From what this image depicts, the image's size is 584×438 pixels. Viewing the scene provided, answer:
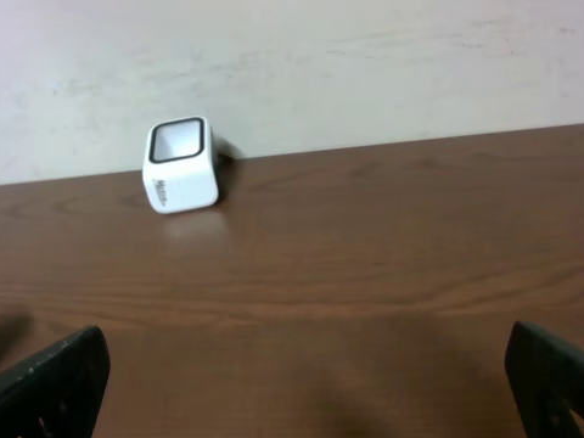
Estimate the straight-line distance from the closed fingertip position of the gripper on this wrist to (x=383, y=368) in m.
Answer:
0.197

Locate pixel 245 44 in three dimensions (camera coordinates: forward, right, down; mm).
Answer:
(535, -63, -237)

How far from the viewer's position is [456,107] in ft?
1.792

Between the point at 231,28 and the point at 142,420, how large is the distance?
0.467 meters

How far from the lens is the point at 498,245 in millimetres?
352

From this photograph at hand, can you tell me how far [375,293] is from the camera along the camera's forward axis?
32.8 centimetres

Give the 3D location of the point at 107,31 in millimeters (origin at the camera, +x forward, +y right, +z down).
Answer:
(546, -253, -259)

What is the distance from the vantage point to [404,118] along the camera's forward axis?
0.561m

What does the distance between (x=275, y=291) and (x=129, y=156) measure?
1.369 feet

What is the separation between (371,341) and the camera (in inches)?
11.40

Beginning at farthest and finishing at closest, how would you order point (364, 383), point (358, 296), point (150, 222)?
point (150, 222)
point (358, 296)
point (364, 383)

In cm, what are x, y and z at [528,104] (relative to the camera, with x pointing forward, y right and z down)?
(53.4, 32.9, -15.9)

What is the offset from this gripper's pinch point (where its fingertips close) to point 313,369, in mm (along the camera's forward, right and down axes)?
(184, 13, 72)

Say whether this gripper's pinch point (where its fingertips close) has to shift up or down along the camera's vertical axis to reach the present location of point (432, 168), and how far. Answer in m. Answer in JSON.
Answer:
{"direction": "up", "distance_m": 0.098}

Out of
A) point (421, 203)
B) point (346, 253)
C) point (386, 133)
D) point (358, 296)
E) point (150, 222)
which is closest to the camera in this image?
point (358, 296)

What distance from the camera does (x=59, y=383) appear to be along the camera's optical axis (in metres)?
0.076

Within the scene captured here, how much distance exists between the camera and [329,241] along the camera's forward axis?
40.0 cm

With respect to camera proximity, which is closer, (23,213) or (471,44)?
(471,44)

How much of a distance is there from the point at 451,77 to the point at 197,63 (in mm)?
351

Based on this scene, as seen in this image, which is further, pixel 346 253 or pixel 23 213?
pixel 23 213

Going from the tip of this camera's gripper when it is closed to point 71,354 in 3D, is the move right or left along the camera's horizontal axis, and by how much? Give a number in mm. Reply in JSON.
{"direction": "left", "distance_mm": 48}

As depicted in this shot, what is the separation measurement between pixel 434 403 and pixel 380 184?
0.287 m

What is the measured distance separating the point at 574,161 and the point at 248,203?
0.393 metres

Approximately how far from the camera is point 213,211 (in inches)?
19.51

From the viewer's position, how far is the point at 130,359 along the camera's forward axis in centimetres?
31.6

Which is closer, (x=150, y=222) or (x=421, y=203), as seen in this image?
(x=421, y=203)

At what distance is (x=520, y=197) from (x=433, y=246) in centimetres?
12.7
